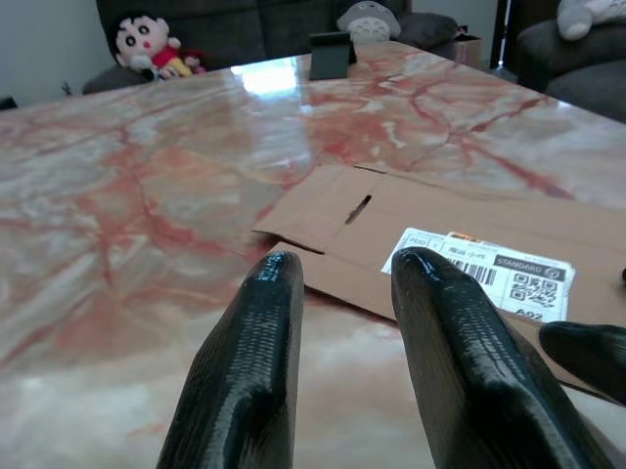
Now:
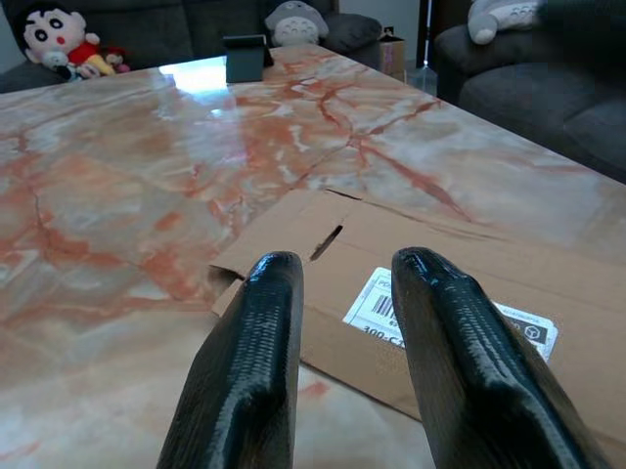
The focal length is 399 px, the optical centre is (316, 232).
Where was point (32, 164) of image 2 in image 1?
[135, 155]
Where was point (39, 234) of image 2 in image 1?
[146, 220]
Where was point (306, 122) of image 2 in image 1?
[399, 119]
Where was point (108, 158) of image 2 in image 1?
[203, 151]
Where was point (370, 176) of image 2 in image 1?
[478, 175]
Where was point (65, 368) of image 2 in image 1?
[182, 353]
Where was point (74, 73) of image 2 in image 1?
[157, 75]
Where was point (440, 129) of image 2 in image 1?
[551, 127]
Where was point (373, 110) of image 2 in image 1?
[471, 107]
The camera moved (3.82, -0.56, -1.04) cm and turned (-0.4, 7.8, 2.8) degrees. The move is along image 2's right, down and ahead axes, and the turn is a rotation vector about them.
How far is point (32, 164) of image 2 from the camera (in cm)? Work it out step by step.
Match in image 1: (135, 155)
Lens distortion: small
Without the rotation = (135, 155) rotated by (0.4, -7.8, -2.8) degrees = (60, 157)
Shift in x = 60 - 32 = 28 px
Pixels from centre = 60 - 316 = -256 px
Depth = (focal length * move right - pixels from centre * move ahead) / shift = (399 * 3.82 - (-256) * (-1.04)) / 28 = (1524.18 - 266.24) / 28 = 1257.94 / 28 = 44.9 cm
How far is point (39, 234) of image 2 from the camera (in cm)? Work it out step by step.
Match in image 1: (146, 220)
Lens distortion: small
Without the rotation = (146, 220) rotated by (0.4, -7.8, -2.8) degrees = (77, 227)
Shift in x = 77 - 39 = 38 px
Pixels from centre = 77 - 316 = -239 px
Depth = (focal length * move right - pixels from centre * move ahead) / shift = (399 * 3.82 - (-239) * (-1.04)) / 38 = (1524.18 - 248.56) / 38 = 1275.62 / 38 = 33.6 cm
